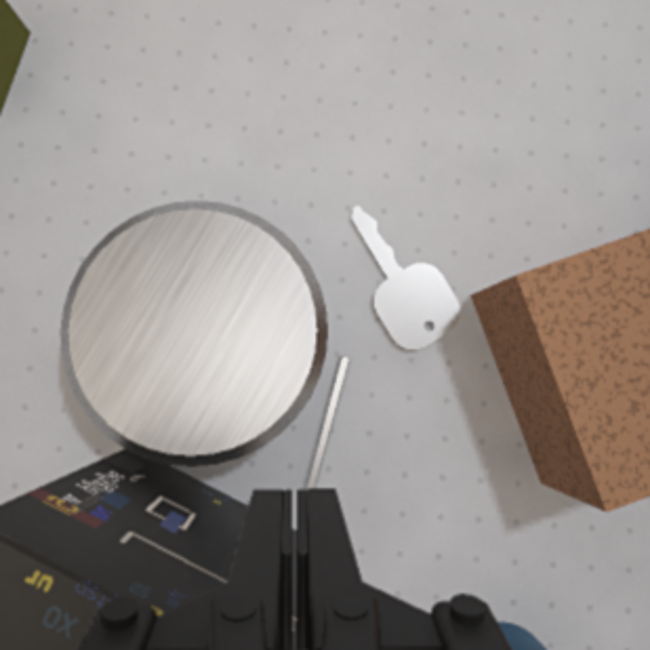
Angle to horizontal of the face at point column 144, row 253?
0°

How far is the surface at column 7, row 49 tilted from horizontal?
90°

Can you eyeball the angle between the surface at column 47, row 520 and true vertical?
0°

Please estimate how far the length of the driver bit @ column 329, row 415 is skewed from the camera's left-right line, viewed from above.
75°

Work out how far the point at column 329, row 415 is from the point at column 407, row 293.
0.05 meters

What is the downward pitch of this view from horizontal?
85°

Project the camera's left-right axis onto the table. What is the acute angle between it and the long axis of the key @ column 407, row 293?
59°

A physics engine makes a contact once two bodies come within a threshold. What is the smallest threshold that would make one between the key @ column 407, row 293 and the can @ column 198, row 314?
0.02 meters

